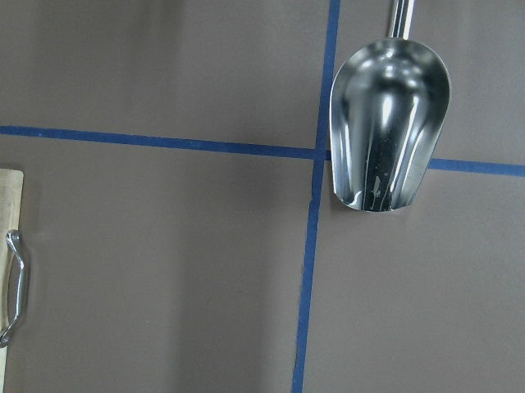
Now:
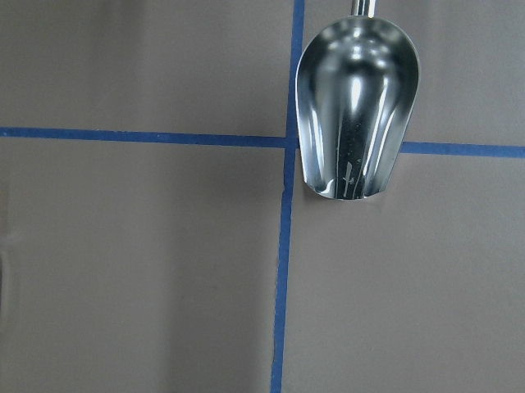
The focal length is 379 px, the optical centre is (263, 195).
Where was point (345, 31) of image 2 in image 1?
[379, 51]
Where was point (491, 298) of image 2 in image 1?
[510, 312]
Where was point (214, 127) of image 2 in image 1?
[246, 136]
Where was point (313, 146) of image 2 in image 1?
[344, 158]
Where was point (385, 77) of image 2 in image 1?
[416, 96]
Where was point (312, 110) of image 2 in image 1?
[345, 124]
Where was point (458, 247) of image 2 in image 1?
[479, 262]
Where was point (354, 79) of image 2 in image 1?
[386, 97]
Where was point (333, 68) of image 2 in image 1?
[366, 85]
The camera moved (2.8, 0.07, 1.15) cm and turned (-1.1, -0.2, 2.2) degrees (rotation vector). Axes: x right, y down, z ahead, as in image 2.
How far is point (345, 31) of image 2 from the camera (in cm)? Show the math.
In image 1: (379, 51)
Lens distortion: small
With the camera's turn undone = (379, 51) rotated by (1.1, 0.2, -2.2) degrees = (376, 38)
Disparity in x = 376 - 345 = 31 px
Pixels from centre = 376 - 263 = 113 px
Depth = (focal length · move right - pixels from centre · move ahead) / disparity = (379 · 2.8 - 113 · 1.15) / 31 = (1061.2 - 129.95) / 31 = 931.25 / 31 = 30.0 cm
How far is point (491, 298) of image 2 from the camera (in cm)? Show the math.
In image 1: (510, 312)
Lens distortion: small
With the camera's turn undone = (510, 312) rotated by (1.1, 0.2, -2.2) degrees = (515, 295)
Disparity in x = 515 - 491 = 24 px
Pixels from centre = 515 - 263 = 252 px
Depth = (focal length · move right - pixels from centre · move ahead) / disparity = (379 · 2.8 - 252 · 1.15) / 24 = (1061.2 - 289.8) / 24 = 771.4 / 24 = 32.1 cm
